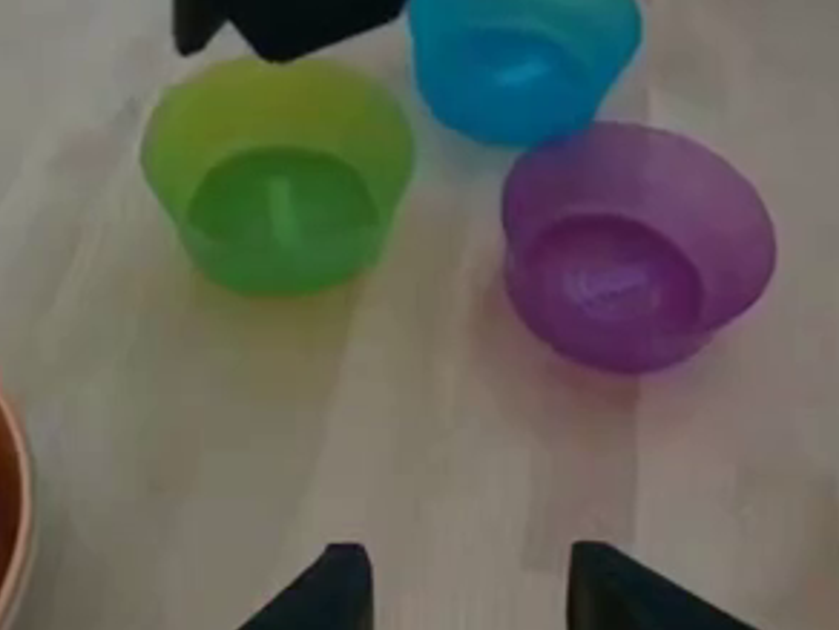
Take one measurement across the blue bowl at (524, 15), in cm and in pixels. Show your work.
True size ≈ 11.3 cm
Opposite edges: (415, 41), (639, 41)
Size in the image = 639 − 415 = 224 px
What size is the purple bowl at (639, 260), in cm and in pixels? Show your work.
True size ≈ 11.5 cm
Opposite edges: (510, 248), (774, 248)
Size in the image = 774 − 510 = 264 px
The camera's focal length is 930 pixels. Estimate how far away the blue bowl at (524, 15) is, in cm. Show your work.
Depth = focal length × true size ÷ size in the image = 930 × 11.3 ÷ 224 = 46.9 cm
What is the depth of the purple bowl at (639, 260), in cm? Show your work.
Depth = focal length × true size ÷ size in the image = 930 × 11.5 ÷ 264 = 40.5 cm
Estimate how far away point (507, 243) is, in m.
0.413
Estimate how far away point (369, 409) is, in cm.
39.6
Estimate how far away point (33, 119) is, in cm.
46.7
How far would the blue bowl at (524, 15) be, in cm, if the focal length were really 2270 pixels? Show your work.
Depth = focal length × true size ÷ size in the image = 2270 × 11.3 ÷ 224 = 114.5 cm
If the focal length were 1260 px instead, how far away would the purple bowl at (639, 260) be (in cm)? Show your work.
Depth = focal length × true size ÷ size in the image = 1260 × 11.5 ÷ 264 = 54.9 cm
